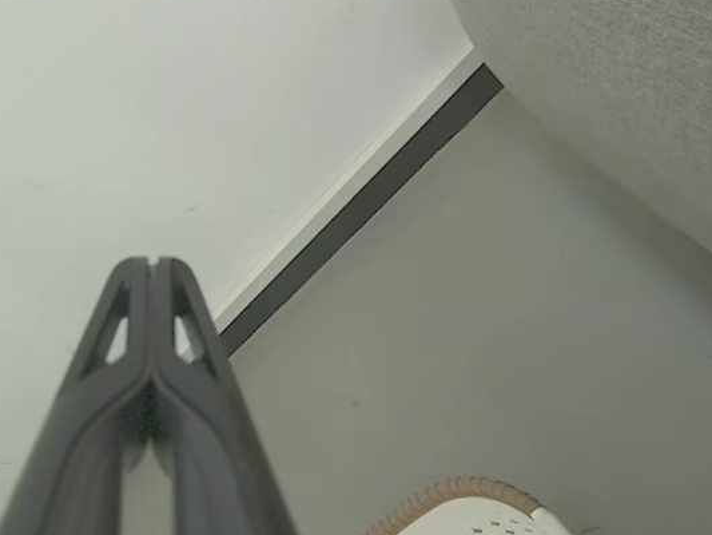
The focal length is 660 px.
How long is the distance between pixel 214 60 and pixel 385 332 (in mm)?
344

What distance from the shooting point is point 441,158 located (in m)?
0.81

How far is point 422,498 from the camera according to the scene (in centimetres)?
46.1

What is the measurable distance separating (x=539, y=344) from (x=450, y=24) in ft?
1.10

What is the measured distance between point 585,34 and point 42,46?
497 mm

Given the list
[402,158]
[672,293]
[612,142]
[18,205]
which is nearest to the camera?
[612,142]

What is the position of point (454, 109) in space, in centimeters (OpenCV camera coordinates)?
(10.3, -17.6, 77.8)

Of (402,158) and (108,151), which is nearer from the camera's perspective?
(108,151)

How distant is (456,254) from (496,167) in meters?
0.10

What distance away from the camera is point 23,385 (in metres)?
0.83

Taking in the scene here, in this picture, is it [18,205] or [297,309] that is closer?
[18,205]

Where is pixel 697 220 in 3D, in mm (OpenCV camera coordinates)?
(143, -21, 333)

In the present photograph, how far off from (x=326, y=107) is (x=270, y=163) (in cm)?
8.8

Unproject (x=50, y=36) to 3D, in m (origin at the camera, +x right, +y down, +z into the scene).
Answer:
(-0.294, -0.228, 0.583)

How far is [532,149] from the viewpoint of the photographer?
0.73 meters

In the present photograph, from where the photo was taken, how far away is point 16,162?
0.65 meters

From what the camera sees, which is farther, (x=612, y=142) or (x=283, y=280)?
(x=283, y=280)

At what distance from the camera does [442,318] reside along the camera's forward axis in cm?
71.1

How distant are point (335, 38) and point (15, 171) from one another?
37.4 centimetres

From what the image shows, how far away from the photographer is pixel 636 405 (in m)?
0.56

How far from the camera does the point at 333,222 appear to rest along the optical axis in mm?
819

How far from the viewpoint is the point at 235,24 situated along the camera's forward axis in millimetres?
643

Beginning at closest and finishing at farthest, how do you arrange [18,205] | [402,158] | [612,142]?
[612,142] → [18,205] → [402,158]
